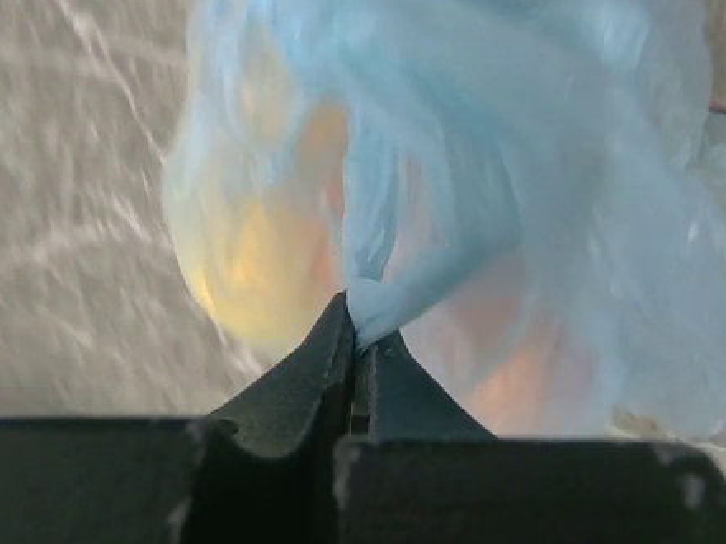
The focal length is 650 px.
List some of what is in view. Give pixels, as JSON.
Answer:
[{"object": "bag", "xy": [410, 281]}]

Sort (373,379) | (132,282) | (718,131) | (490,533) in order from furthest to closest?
(132,282) > (718,131) > (373,379) > (490,533)

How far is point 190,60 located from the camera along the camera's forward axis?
0.384 meters

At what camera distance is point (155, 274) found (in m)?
0.397

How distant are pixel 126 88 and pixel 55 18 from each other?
0.274 ft

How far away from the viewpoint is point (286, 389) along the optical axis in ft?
0.303

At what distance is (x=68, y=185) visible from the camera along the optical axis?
0.425 metres

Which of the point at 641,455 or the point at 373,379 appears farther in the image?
the point at 373,379

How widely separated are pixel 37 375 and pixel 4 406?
35mm

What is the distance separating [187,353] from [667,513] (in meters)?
0.377

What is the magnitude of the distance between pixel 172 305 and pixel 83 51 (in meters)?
0.183

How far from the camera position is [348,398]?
0.293 feet

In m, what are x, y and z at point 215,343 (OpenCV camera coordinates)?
(-0.085, 0.041, 0.380)

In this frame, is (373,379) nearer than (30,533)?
No

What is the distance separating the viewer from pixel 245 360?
0.372 m

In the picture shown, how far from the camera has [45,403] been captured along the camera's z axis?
0.427 m

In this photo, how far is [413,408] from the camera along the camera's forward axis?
0.279ft

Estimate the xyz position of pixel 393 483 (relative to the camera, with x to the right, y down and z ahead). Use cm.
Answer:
(0.2, 1.1, 3.3)
